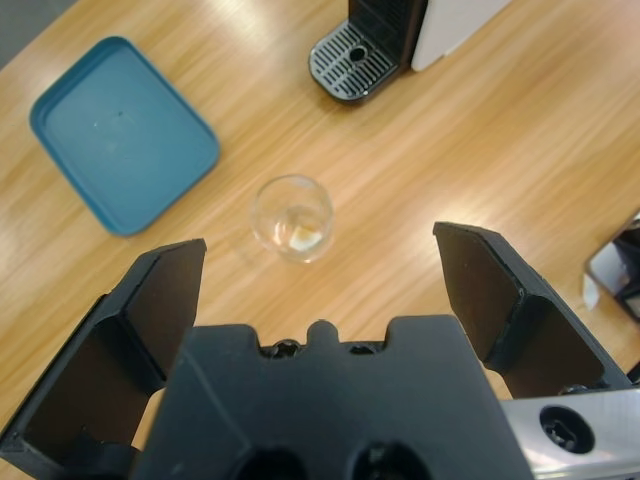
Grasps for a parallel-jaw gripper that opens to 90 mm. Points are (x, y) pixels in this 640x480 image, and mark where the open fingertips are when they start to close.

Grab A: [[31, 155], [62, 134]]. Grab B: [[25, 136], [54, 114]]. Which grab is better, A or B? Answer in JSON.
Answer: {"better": "A", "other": "off_balance"}

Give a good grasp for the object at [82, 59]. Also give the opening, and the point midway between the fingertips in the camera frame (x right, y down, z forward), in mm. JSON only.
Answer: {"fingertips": [[63, 189], [80, 173]], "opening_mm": 28, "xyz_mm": [-311, -95, 358]}

